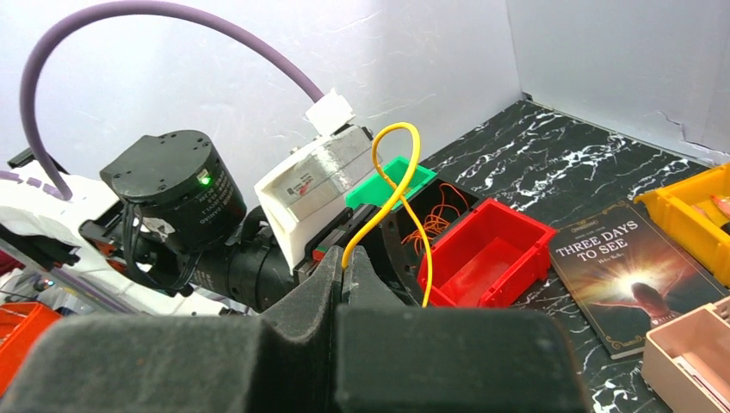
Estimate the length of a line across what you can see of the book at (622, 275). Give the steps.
True size ~ 14.7 cm
Endpoints: (579, 304), (674, 241)
Size in the image = sqrt((674 - 579)**2 + (304 - 241)**2) = 114 px
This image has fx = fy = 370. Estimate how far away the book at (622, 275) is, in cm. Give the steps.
Distance = focal length * true size / size in the image = 370 * 14.7 / 114 = 47.7 cm
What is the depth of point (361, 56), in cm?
73.6
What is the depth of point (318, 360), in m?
0.06
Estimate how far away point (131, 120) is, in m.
0.65
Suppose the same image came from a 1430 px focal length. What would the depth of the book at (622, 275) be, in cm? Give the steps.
Distance = focal length * true size / size in the image = 1430 * 14.7 / 114 = 184.4 cm
